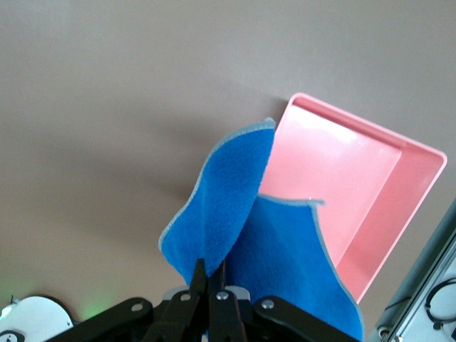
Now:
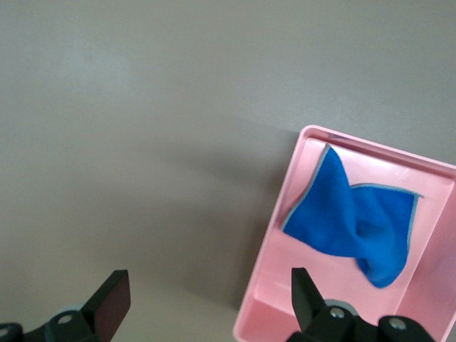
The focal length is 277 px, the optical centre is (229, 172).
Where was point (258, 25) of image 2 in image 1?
out of view
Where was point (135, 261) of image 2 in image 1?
[117, 209]
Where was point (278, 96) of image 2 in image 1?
[267, 62]
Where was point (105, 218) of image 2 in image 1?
[87, 167]
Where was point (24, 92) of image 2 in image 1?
out of view
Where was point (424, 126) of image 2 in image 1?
[385, 103]
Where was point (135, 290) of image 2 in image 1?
[116, 236]
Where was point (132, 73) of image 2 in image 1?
[122, 20]
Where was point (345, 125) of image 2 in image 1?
[323, 95]
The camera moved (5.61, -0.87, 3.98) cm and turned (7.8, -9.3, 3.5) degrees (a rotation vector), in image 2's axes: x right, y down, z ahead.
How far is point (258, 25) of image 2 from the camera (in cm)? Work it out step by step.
In image 1: out of view, so can't triangulate
Estimated depth ~ 44.1 cm
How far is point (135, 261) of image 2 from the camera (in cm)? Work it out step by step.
In image 1: (117, 209)
Lens distortion: small
Without the rotation = (117, 209) rotated by (-7.8, 9.3, -3.5) degrees = (168, 251)
Shift in x = 168 - 135 = 33 px
Pixels from centre = 168 - 229 = -61 px
Depth = (focal length * move right - pixels from centre * move ahead) / shift = (277 * 5.61 - (-61) * 3.98) / 33 = (1553.97 - (-242.78)) / 33 = 1796.75 / 33 = 54.4 cm
